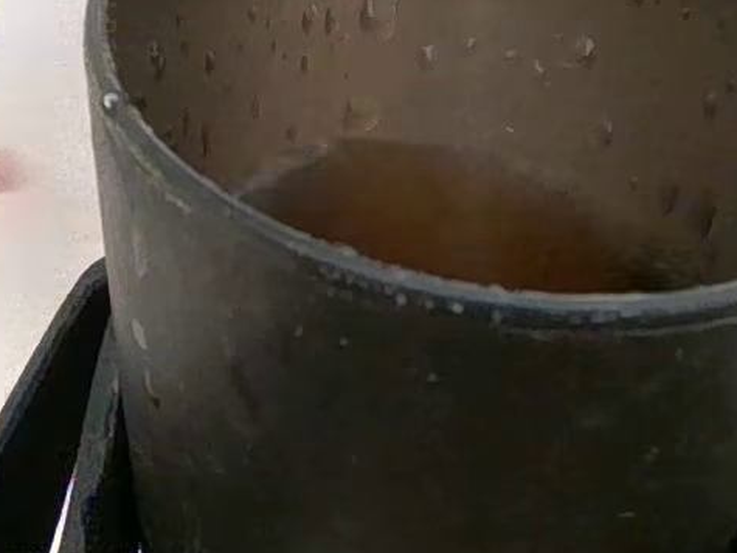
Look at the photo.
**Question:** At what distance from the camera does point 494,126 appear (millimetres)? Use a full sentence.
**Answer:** Point 494,126 has a depth from the camera of 129 millimetres.

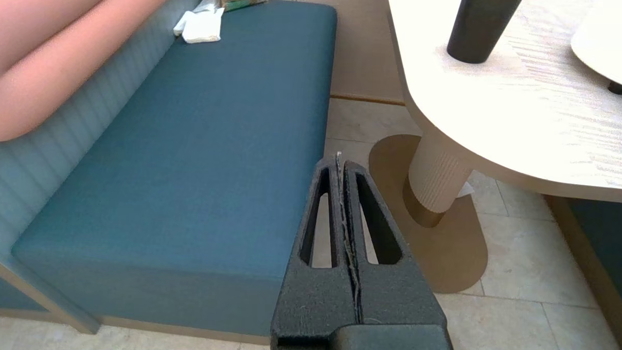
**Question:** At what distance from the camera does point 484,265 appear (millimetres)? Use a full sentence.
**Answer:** Point 484,265 has a depth from the camera of 1063 millimetres.

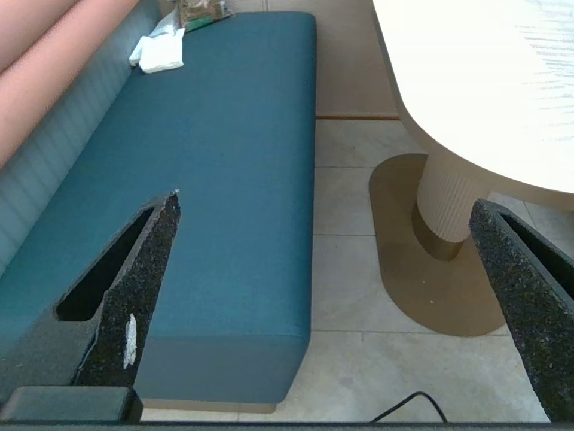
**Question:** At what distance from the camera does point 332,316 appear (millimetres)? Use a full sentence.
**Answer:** Point 332,316 has a depth from the camera of 1030 millimetres.

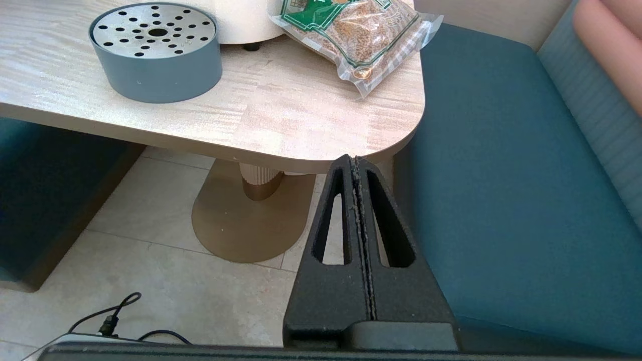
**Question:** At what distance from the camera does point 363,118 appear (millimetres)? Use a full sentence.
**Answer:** Point 363,118 has a depth from the camera of 356 millimetres.

